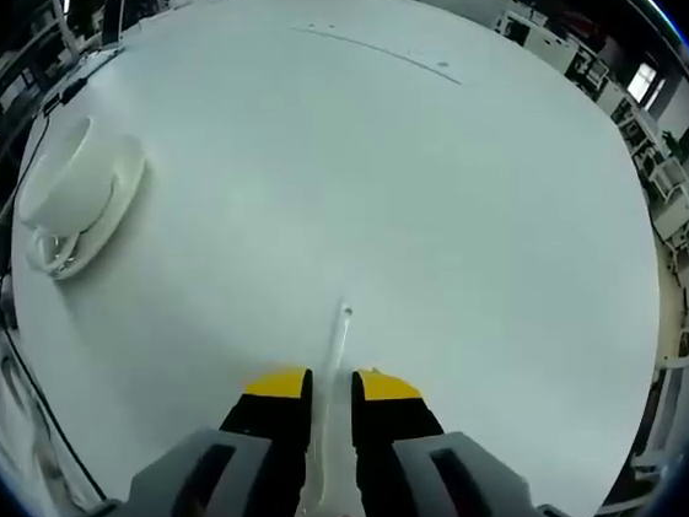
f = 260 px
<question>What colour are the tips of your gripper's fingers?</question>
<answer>They are yellow on top, with black below.</answer>
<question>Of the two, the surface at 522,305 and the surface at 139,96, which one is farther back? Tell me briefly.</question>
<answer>the surface at 139,96</answer>
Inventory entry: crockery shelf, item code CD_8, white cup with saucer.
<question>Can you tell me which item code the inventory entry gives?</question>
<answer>The item code is CD_8.</answer>
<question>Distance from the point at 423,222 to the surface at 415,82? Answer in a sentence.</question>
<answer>That's roughly 7.5 inches.</answer>
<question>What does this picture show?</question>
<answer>It shows my gripper over a white tabletop, with a thin pale utensil between the jaws and a cup on a saucer off to the left.</answer>
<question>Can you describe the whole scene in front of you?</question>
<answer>I'm looking through a wide-angle lens at a mostly bare white table, with a white cup and saucer on the left and a slender, pale utensil between my gripper's jaws. A dark cable runs along the left side. Around the edges there is a cluttered room with furniture and a bright window at the upper right.</answer>
